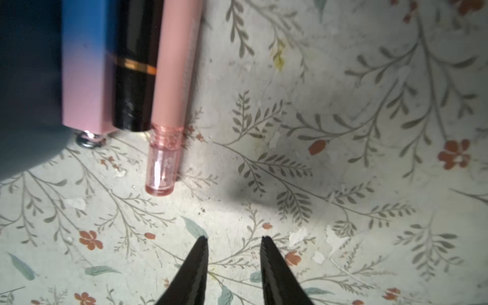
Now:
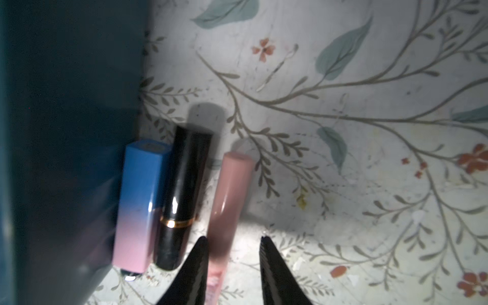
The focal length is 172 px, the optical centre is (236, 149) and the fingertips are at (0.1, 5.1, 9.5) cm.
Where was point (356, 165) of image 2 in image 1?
[340, 9]
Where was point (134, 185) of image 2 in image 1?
[77, 11]
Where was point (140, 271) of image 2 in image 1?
[97, 133]
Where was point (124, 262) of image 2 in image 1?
[76, 119]
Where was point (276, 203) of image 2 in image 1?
[250, 64]
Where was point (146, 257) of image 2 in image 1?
[102, 115]
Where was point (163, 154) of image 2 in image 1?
out of view
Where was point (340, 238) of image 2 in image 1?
[320, 105]
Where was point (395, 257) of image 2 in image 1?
[377, 126]
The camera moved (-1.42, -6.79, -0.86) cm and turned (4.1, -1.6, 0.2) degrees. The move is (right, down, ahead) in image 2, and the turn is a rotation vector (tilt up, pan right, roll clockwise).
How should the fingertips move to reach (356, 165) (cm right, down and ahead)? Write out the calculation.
Same point in image 1: (340, 9)
Lens distortion: small
Without the rotation = (340, 9) rotated by (-4.1, 1.6, -0.2) degrees = (340, 26)
Parallax in y = 26 - 165 = -139 px
Pixels from centre = 26 - 149 = -123 px
Depth = (focal length * move down - pixels from centre * move ahead) / parallax = (172 * (-6.79) - (-123) * (-0.86)) / (-139) = (-1167.88 - 105.78) / (-139) = -1273.66 / (-139) = 9.2 cm
Right of the camera = (x - centre x) * depth / focal length = (356 - 236) * 9.2 / 172 = 6.4 cm
Down from the camera = (y - centre y) * depth / focal length = (165 - 149) * 9.2 / 172 = 0.9 cm
Offset = (right, down, depth) - fingertips = (6.4, 0.9, 9.2) - (0.1, 5.1, 9.5) = (6.3, -4.2, -0.3) cm
Between the fingers? no
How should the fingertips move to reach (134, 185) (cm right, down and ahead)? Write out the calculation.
Same point in image 1: (77, 11)
Lens distortion: small
Without the rotation = (77, 11) rotated by (-4.1, 1.6, -0.2) degrees = (93, 34)
Parallax in y = 34 - 185 = -151 px
Pixels from centre = 34 - 149 = -115 px
Depth = (focal length * move down - pixels from centre * move ahead) / parallax = (172 * (-6.79) - (-115) * (-0.86)) / (-151) = (-1167.88 - 98.9) / (-151) = -1266.78 / (-151) = 8.4 cm
Right of the camera = (x - centre x) * depth / focal length = (134 - 236) * 8.4 / 172 = -5.0 cm
Down from the camera = (y - centre y) * depth / focal length = (185 - 149) * 8.4 / 172 = 1.8 cm
Offset = (right, down, depth) - fingertips = (-5.0, 1.8, 8.4) - (0.1, 5.1, 9.5) = (-5.1, -3.3, -1.1) cm
Between the fingers? no
